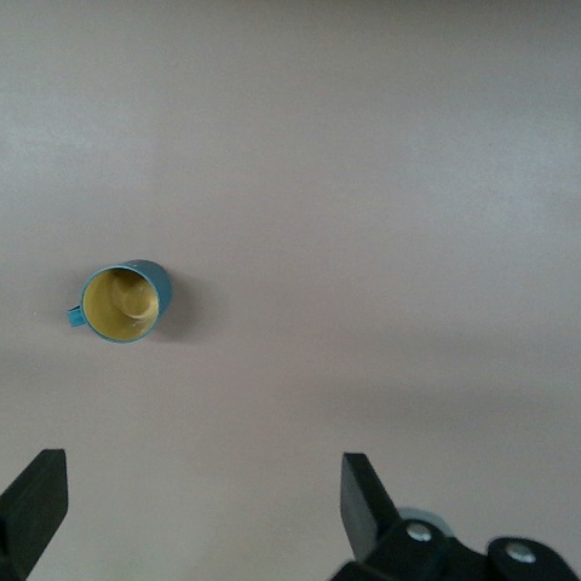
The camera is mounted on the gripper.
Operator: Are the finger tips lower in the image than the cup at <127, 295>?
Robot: Yes.
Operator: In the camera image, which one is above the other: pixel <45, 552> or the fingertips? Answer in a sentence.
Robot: The fingertips appear above pixel <45, 552> in the camera image.
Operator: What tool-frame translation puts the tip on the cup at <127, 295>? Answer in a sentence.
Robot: The cup at <127, 295> is 122 millimeters left, 8 millimeters up and 415 millimeters forward.
